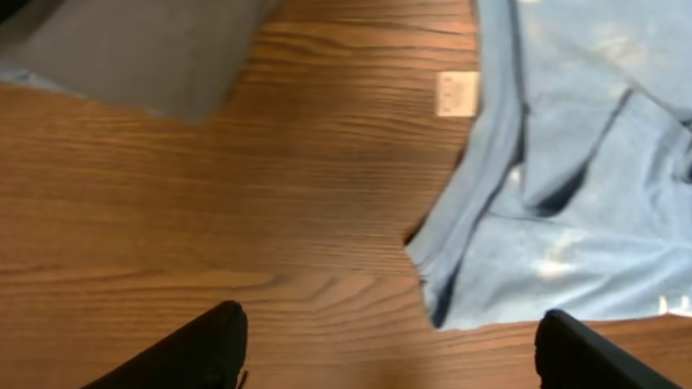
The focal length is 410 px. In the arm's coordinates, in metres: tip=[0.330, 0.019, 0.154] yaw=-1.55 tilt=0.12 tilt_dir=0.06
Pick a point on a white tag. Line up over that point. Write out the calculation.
White tag: at (459, 83)
Where the gripper would land: (394, 146)
Offset right in the image ≈ 0.036 m
Offset up in the image ≈ 0.038 m
Image right, in the arm's axes = (cos(yaw), sin(yaw)) = (cos(-1.55), sin(-1.55)) = (0.021, -1.000)
Image up, in the arm's axes = (-sin(yaw), cos(yaw)) = (1.000, 0.021)
Move = offset right * image right + offset up * image up = 0.036 * (0.021, -1.000) + 0.038 * (1.000, 0.021) = (0.039, -0.035) m
New position = tip + move = (0.330, 0.019) + (0.039, -0.035) = (0.369, -0.016) m
Length of the move = sqrt(0.039^2 + (-0.035)^2) = 0.052 m
Already lined up (within 0.02 m)? 0.052 >= 0.02, so no
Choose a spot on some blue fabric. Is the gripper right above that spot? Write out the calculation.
Blue fabric: at (613, 215)
Where the gripper would land: (394, 146)
Offset right in the image ≈ 0.137 m
Offset up in the image ≈ -0.040 m
Image right, in the arm's axes = (cos(yaw), sin(yaw)) = (cos(-1.55), sin(-1.55)) = (0.021, -1.000)
Image up, in the arm's axes = (-sin(yaw), cos(yaw)) = (1.000, 0.021)
Move = offset right * image right + offset up * image up = 0.137 * (0.021, -1.000) + (-0.040) * (1.000, 0.021) = (-0.037, -0.138) m
New position = tip + move = (0.330, 0.019) + (-0.037, -0.138) = (0.293, -0.119) m
Length of the move = sqrt((-0.037)^2 + (-0.138)^2) = 0.143 m
Lined up (within 0.02 m)? 0.143 >= 0.02, so no
